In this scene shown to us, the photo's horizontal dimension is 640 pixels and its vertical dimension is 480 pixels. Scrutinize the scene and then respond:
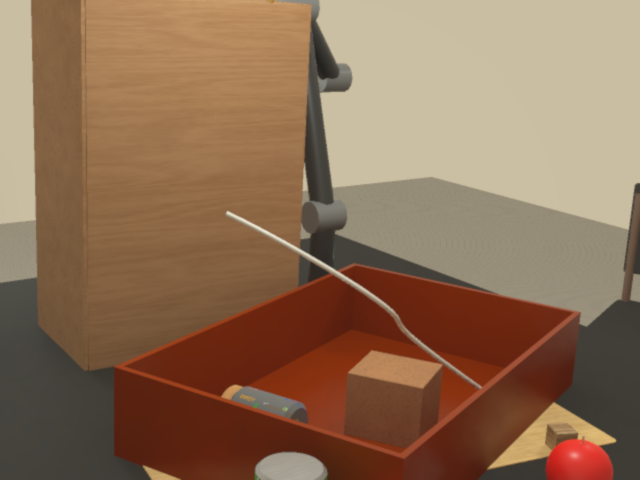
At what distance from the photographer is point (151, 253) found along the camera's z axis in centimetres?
153.3

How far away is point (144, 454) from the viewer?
4.054 ft

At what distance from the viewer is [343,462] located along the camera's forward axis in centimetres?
107.9

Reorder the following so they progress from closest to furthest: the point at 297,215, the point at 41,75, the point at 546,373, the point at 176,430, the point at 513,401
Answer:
1. the point at 176,430
2. the point at 513,401
3. the point at 546,373
4. the point at 41,75
5. the point at 297,215

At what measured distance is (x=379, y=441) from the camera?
4.365 feet

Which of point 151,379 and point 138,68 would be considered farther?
point 138,68

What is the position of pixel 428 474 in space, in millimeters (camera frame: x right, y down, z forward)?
(119, 258, 1104)

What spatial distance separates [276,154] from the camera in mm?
1611

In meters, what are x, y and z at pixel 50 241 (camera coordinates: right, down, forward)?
(-0.430, 0.002, 1.602)

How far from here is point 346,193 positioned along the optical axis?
22.593ft

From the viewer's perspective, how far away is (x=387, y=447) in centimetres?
131.9

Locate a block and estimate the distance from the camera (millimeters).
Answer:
[559,434], 1320 millimeters

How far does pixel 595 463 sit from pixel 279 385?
50.3 centimetres

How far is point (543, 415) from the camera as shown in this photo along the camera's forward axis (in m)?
1.45

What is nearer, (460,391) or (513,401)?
(513,401)

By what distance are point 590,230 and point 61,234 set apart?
5.09m

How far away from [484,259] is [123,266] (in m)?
4.09

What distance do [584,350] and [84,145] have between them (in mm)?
900
